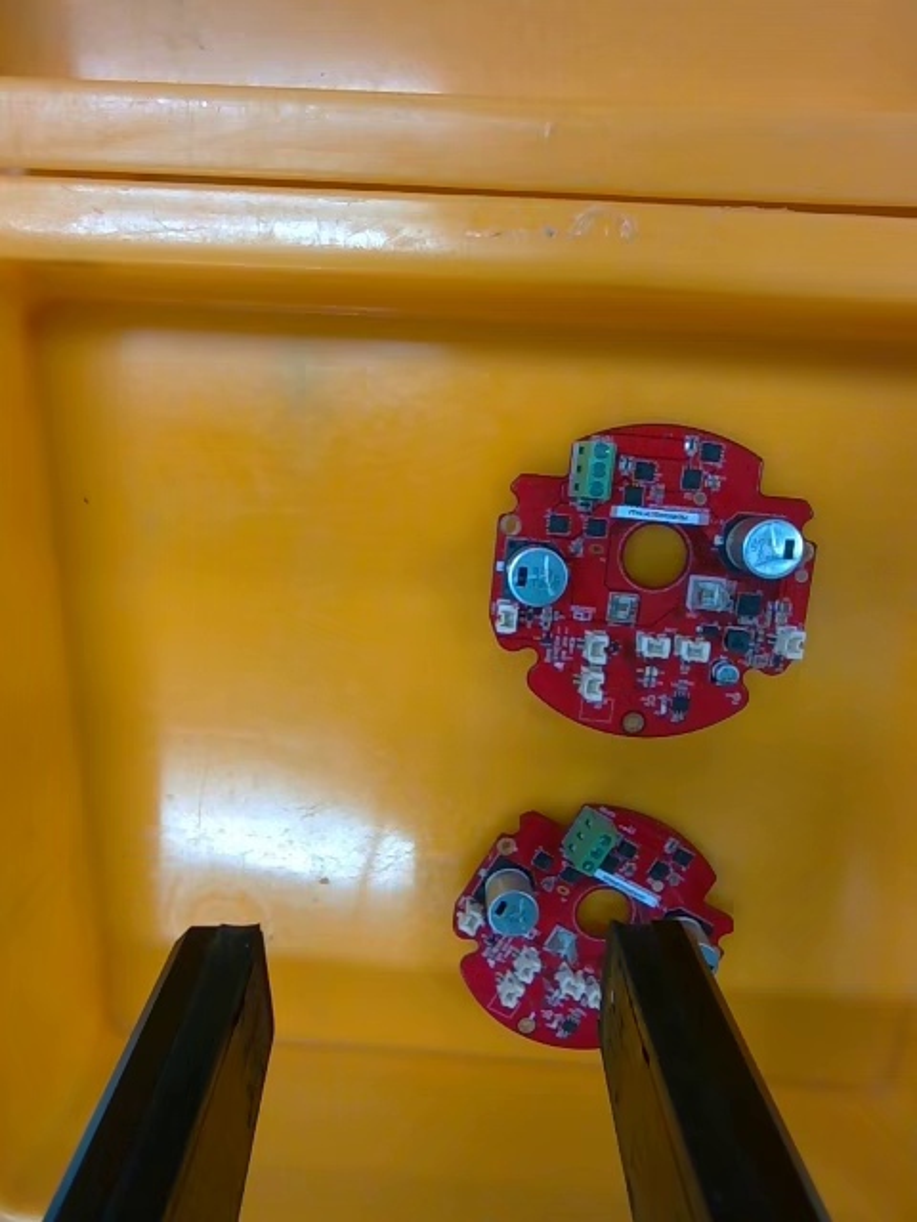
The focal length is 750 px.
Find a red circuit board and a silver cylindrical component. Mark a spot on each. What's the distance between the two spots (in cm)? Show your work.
Red circuit board: pixel (562, 999), depth ≈ 25.8 cm
Silver cylindrical component: pixel (511, 902), depth ≈ 23.4 cm
Gap in the image plane ≈ 4.9 cm
Depth gap = 25.8 - 23.4 = 2.4 cm
Distance = √(gap in the image plane² + depth gap²) = √(4.9² + 2.4²) = 5.5 cm
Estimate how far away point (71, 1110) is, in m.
0.264
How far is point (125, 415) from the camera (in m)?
0.219
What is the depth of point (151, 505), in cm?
22.7
